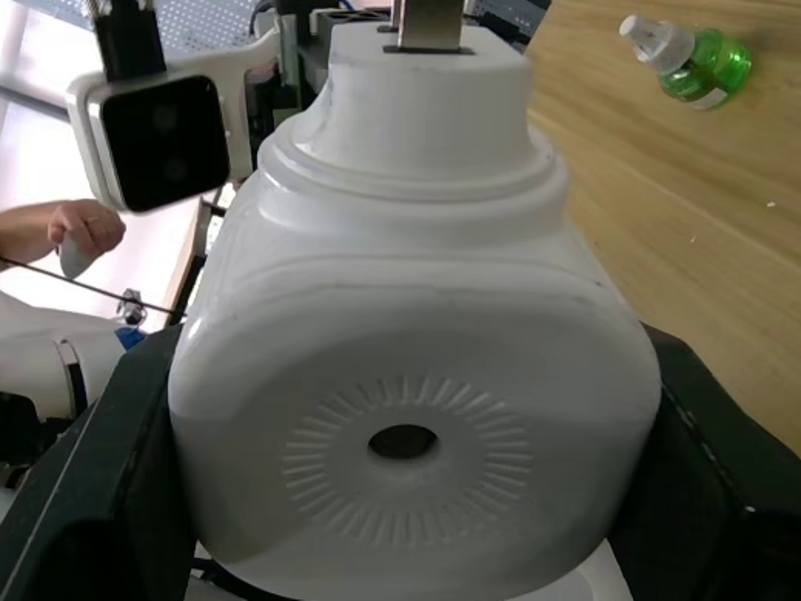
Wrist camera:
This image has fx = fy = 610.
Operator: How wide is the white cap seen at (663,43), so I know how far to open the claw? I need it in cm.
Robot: 2.5
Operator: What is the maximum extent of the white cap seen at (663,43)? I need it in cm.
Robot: 3.8
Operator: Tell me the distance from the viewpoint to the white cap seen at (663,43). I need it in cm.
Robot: 36.9
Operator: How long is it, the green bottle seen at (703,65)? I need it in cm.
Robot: 8.4
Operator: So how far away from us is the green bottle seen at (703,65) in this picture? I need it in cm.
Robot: 37.4
